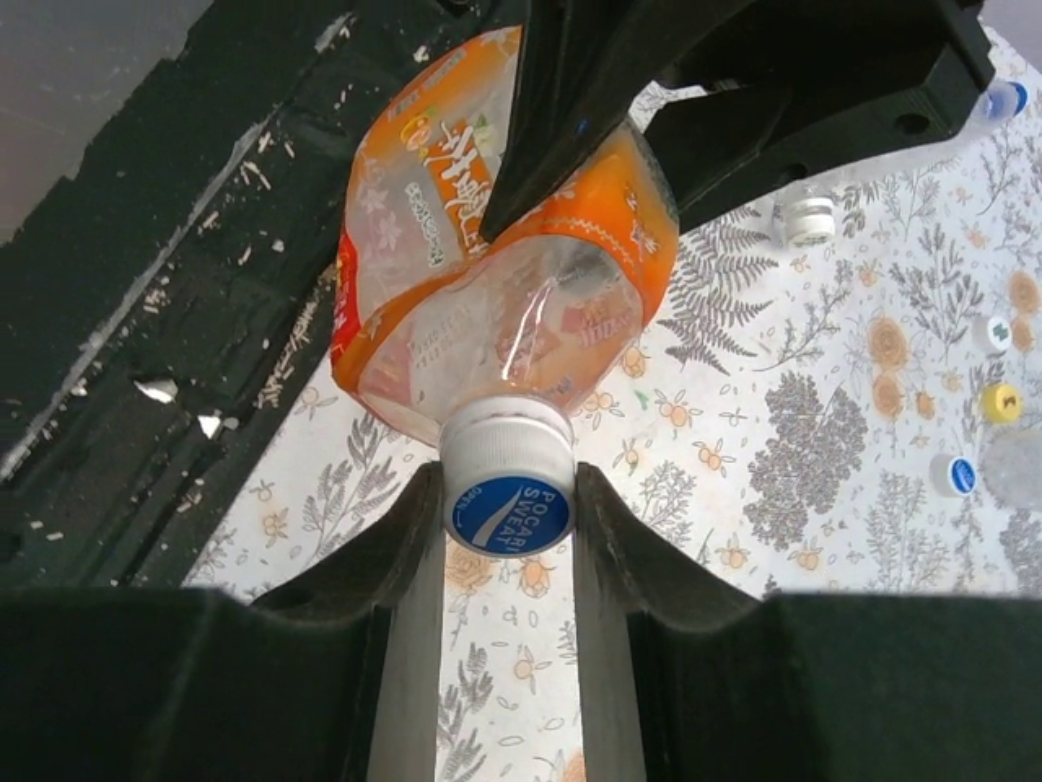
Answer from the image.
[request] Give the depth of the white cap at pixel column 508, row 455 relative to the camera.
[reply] 5.1 inches
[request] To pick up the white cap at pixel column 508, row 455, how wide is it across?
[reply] 1.1 inches
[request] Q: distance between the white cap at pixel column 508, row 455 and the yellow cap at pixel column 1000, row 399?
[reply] 20.6 inches
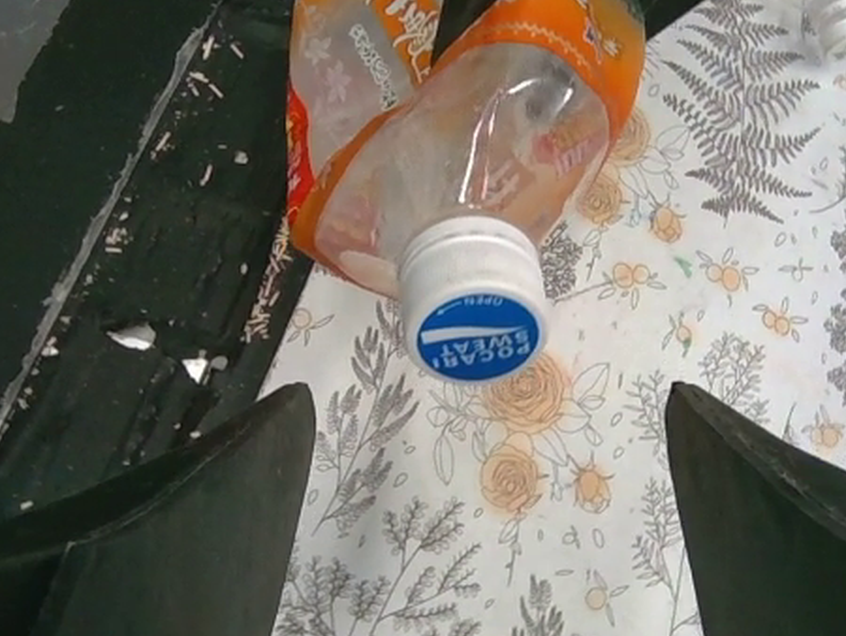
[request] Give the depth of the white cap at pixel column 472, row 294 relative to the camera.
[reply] 5.5 inches
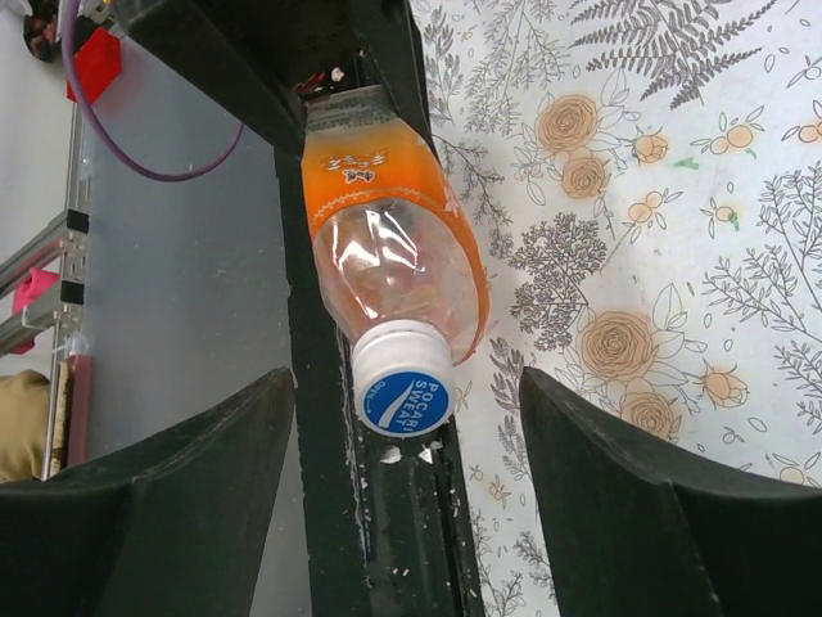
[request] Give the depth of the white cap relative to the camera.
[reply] 5.5 inches
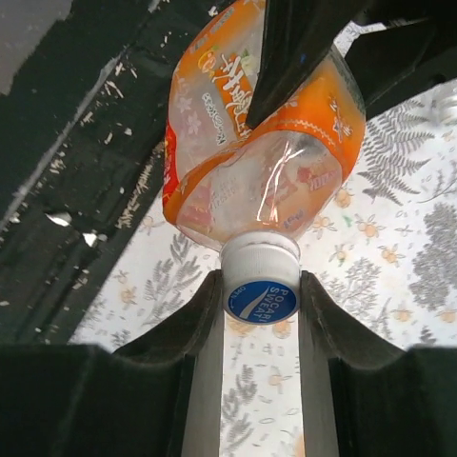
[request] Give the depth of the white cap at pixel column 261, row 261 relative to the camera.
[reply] 5.1 inches
